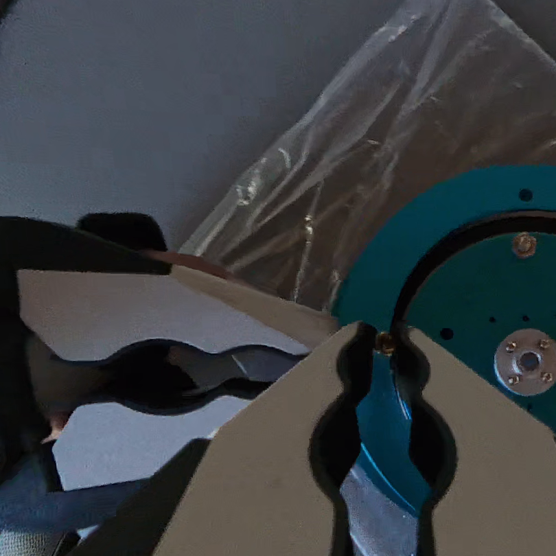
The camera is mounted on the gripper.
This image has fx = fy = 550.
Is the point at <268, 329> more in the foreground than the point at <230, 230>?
Yes
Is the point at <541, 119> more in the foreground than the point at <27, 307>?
No
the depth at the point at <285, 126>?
Approx. 27.6 centimetres
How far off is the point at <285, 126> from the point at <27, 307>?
Approx. 14.9 centimetres
